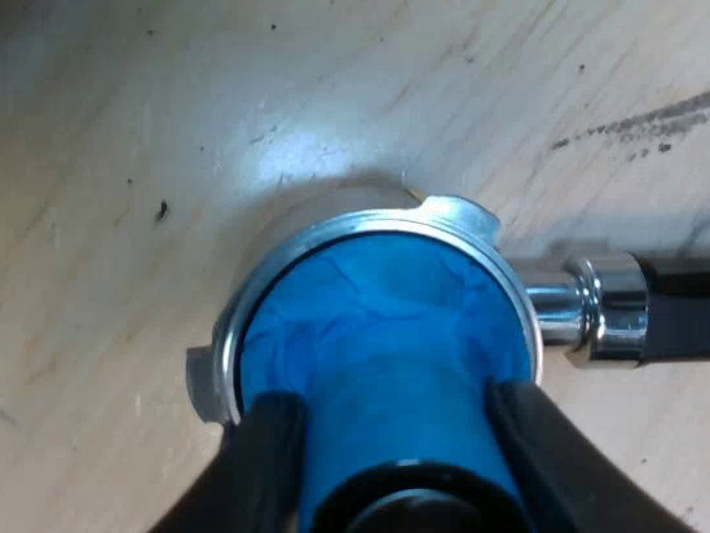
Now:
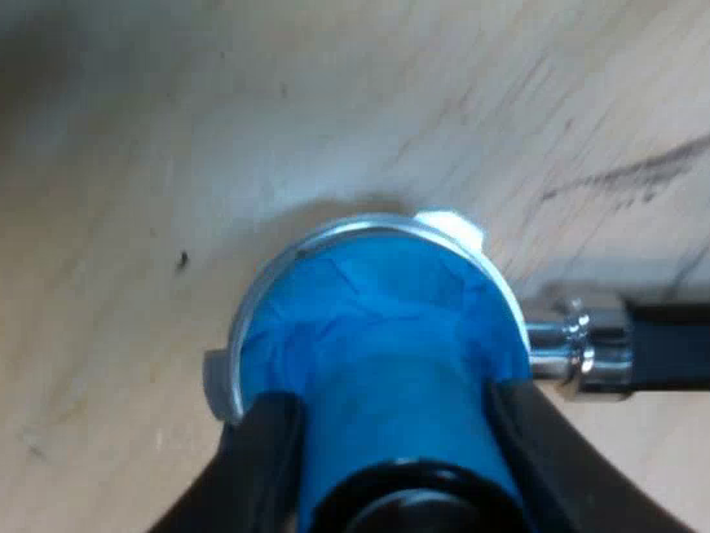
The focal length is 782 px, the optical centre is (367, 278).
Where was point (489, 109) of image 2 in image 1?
[496, 51]
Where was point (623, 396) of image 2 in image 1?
[637, 364]
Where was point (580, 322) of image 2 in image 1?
[590, 286]
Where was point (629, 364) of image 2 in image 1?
[643, 332]
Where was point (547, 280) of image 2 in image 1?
[555, 237]
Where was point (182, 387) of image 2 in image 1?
[163, 347]
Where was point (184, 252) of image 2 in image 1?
[163, 202]
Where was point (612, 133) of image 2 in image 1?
[627, 80]
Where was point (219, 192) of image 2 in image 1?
[202, 136]
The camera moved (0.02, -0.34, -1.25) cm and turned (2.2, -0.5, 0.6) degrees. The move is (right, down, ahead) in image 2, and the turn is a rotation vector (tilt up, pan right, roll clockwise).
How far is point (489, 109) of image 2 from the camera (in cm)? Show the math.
Match in image 1: (496, 51)
Lens distortion: small
Without the rotation = (496, 51) rotated by (-2.2, 0.5, -0.6) degrees = (499, 82)
Parallax in y = 82 - 109 = -27 px
Pixels from centre = 82 - 278 = -196 px
Depth = (focal length * move down - pixels from centre * move ahead) / parallax = (782 * (-0.34) - (-196) * (-1.25)) / (-27) = (-265.88 - 245) / (-27) = -510.88 / (-27) = 18.9 cm
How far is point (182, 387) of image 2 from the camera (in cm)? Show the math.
Match in image 1: (163, 347)
Lens distortion: small
Without the rotation = (163, 347) rotated by (-2.2, 0.5, -0.6) degrees = (170, 379)
Parallax in x = 170 - 182 = -12 px
Pixels from centre = 170 - 367 = -197 px
Depth = (focal length * move right - pixels from centre * move ahead) / parallax = (782 * 0.02 - (-197) * (-1.25)) / (-12) = (15.64 - 246.25) / (-12) = -230.61 / (-12) = 19.2 cm
